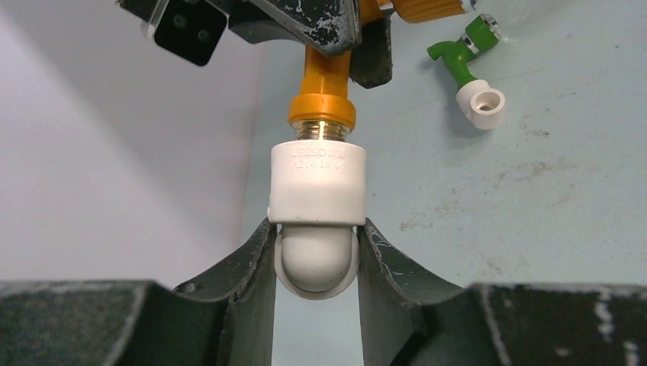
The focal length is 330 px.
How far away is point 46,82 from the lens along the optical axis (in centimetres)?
55.8

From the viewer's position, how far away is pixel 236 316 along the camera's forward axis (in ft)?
0.21

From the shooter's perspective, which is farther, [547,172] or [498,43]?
[498,43]

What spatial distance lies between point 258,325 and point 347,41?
0.09 meters

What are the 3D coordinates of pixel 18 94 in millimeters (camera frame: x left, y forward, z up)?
(502, 532, 145)

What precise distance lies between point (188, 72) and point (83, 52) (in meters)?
0.19

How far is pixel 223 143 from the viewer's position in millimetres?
767

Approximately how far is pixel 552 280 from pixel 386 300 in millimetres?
317

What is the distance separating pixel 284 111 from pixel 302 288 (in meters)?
0.63

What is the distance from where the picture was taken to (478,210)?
1.227 ft

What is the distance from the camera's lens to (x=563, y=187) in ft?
1.05

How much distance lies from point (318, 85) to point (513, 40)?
14.45 inches

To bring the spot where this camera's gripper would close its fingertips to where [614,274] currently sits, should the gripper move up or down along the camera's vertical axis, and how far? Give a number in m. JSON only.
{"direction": "down", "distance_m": 0.060}

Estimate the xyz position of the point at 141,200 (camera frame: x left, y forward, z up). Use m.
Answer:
(0.362, 0.639, -0.034)

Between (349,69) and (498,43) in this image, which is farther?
(498,43)

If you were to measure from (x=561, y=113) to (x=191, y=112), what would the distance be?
67.1 centimetres

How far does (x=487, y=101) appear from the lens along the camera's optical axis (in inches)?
13.99

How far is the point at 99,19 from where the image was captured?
618 millimetres

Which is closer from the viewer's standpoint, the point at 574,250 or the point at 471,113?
the point at 574,250

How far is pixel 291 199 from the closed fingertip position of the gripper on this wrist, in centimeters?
3.8

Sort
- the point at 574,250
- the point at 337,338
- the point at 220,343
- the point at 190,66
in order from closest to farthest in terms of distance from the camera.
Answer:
1. the point at 220,343
2. the point at 574,250
3. the point at 337,338
4. the point at 190,66

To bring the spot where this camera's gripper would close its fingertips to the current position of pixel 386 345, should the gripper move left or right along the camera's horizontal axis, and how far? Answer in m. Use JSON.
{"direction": "right", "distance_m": 0.017}

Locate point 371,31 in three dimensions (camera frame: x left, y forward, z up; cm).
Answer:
(-1.9, 13.8, 6.4)

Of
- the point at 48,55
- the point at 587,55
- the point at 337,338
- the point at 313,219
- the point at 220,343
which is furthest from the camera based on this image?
the point at 48,55

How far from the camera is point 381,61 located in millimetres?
138

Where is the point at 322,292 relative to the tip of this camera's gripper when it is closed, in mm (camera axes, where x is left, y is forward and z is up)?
(-1, -28, -23)

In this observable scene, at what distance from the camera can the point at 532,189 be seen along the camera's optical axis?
0.34 metres
